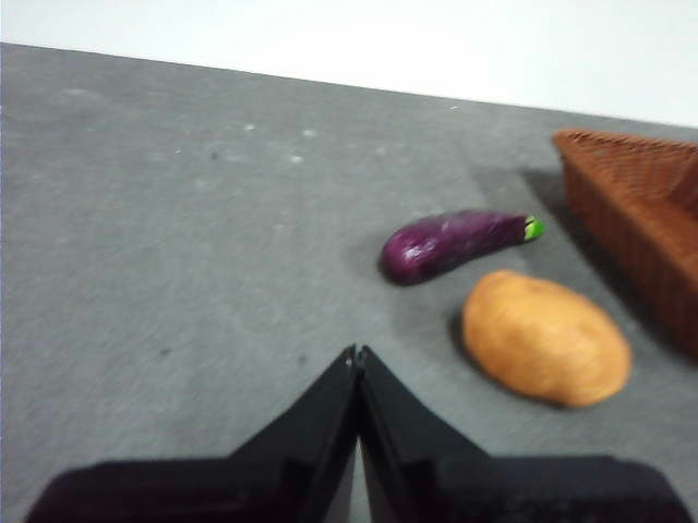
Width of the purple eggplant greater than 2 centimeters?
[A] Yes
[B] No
[A] Yes
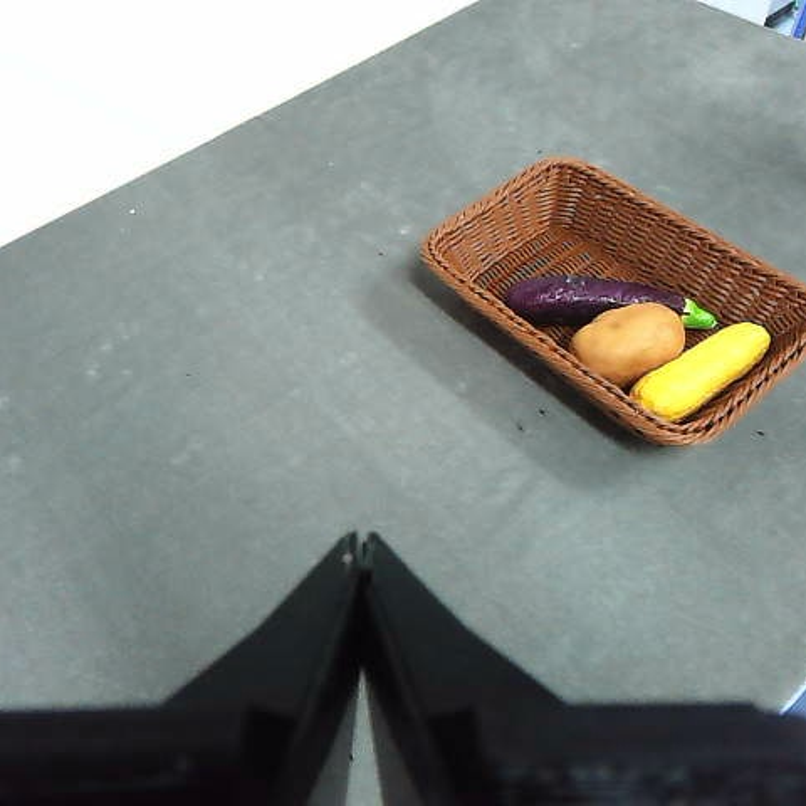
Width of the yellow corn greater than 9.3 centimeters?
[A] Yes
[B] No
[B] No
